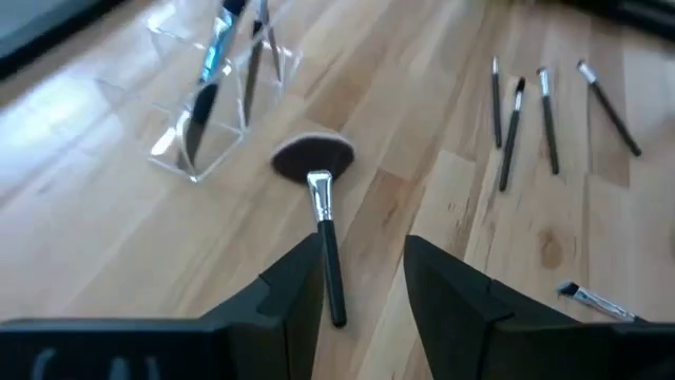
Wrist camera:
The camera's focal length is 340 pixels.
Q: If a spotlight sweeping sideways lit the dark handle at (x=335, y=288) first and then the thin brush at (x=567, y=289), which way was it moving, left or right?
A: right
Q: If the thin brush at (x=567, y=289) started tipping sideways toward the dark handle at (x=335, y=288), which side of the thin brush at (x=567, y=289), right or left as the camera sees it, would need a brace?
A: left
